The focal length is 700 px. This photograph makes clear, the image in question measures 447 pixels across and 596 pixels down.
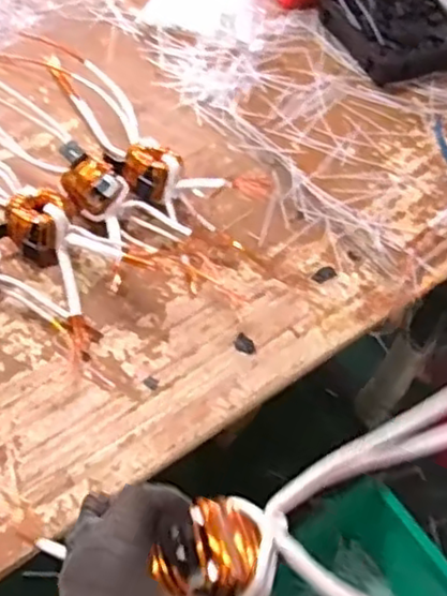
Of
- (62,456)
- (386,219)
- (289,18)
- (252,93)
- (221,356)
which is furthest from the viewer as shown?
(289,18)

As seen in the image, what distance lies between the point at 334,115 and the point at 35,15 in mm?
572

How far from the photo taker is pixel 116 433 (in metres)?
0.824

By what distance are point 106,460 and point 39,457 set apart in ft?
0.249

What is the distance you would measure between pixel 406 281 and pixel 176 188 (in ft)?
1.104

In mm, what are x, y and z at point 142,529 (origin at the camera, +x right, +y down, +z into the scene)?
(-52, 145, 457)

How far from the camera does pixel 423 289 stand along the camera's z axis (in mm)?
933

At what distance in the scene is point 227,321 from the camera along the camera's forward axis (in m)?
0.914

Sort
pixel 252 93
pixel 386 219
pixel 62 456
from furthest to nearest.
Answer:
pixel 252 93 → pixel 386 219 → pixel 62 456

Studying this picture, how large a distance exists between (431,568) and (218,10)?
3.282 feet

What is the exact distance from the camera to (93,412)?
83.6 centimetres

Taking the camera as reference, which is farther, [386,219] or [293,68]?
[293,68]

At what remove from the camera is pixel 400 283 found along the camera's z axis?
0.940 metres

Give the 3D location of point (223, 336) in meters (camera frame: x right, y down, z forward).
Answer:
(0.000, 0.048, 0.904)

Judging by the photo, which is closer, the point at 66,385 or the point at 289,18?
the point at 66,385

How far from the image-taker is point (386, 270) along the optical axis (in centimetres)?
95.3

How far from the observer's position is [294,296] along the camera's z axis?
93.6cm

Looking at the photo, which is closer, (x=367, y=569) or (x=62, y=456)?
(x=62, y=456)

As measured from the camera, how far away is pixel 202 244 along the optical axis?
0.953 m

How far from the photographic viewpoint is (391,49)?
1180mm

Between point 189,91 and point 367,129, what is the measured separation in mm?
299

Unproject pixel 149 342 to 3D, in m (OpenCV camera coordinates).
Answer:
(-0.094, 0.055, 0.889)

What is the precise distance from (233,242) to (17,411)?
13.94 inches
